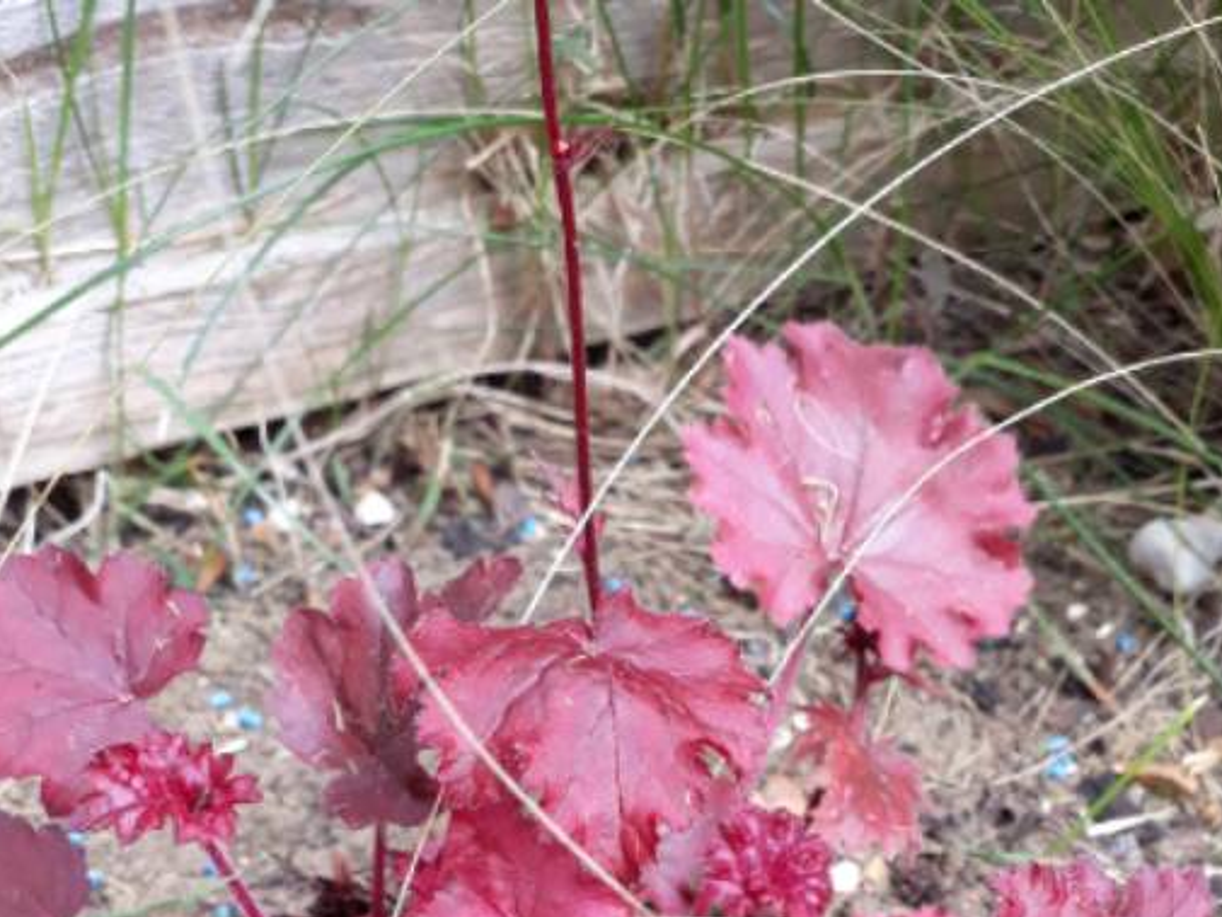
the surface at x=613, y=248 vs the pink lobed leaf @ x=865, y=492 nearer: The pink lobed leaf @ x=865, y=492.
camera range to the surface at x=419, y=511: 63.7 cm.
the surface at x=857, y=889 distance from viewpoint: 57.6 cm.
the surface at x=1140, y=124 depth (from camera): 58.0 cm.
